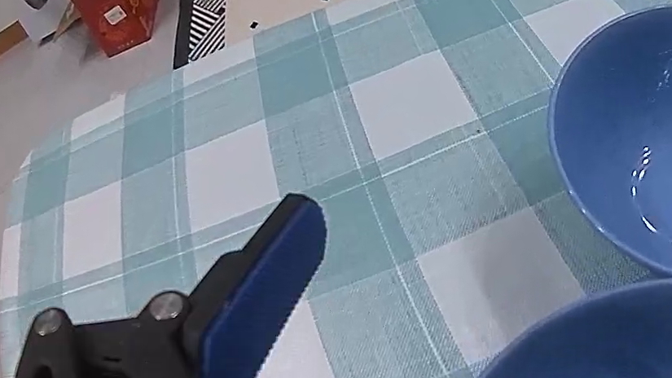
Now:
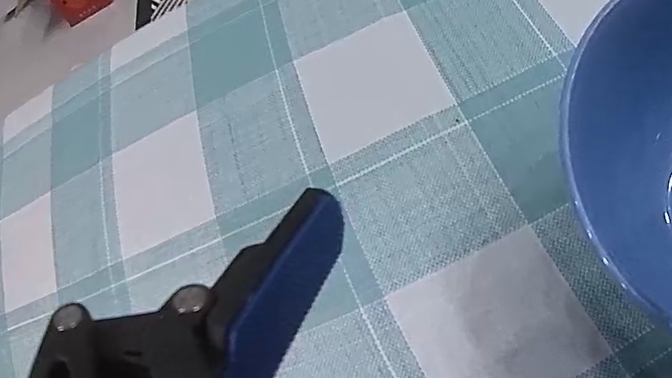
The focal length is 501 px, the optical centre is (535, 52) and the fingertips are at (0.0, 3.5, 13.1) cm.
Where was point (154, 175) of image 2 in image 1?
[226, 167]
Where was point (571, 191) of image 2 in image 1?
[564, 182]
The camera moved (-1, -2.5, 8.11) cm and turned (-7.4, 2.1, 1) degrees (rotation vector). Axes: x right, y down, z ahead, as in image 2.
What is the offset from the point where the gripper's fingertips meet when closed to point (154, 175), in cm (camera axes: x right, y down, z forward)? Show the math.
In image 1: (226, 167)
Lens distortion: too large to triangulate
Depth by eye ≈ 22.9 cm
Right of the camera ≈ -22.9 cm
Down from the camera ≈ 7.4 cm
From the fingertips = (right, down, depth) - fingertips = (-22.9, 7.4, 22.9) - (0.0, 3.5, 13.1) = (-22.9, 3.9, 9.8) cm
Between the fingers? no
